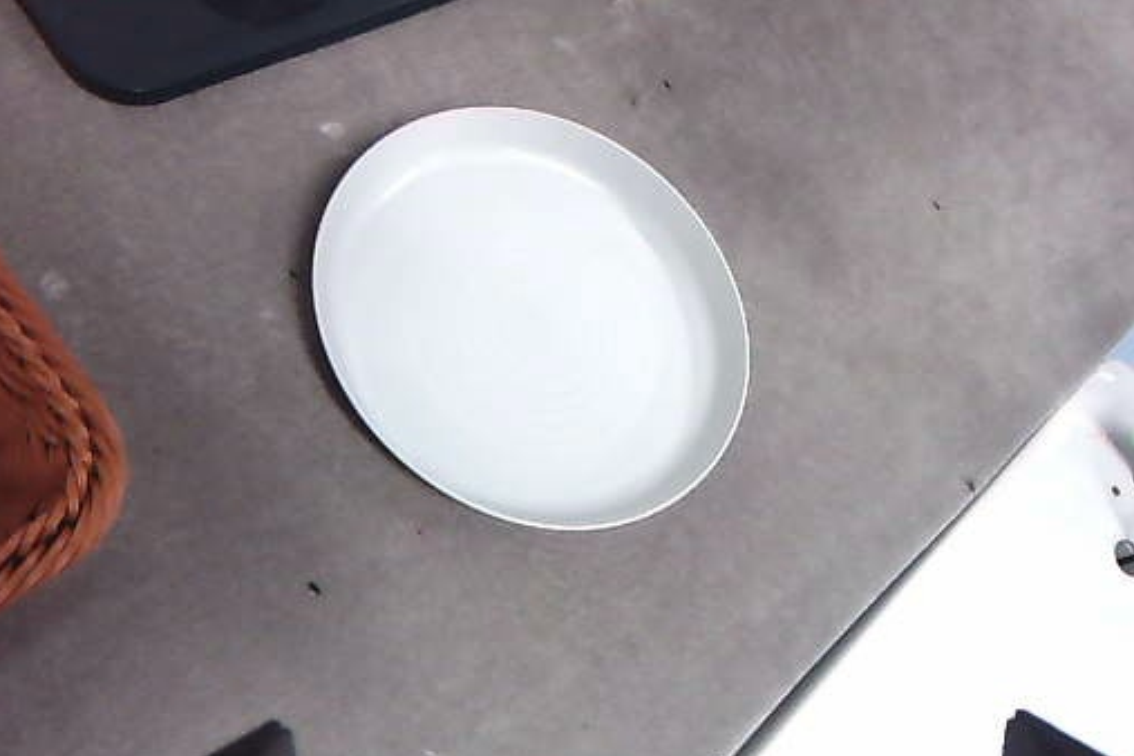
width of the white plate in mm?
188
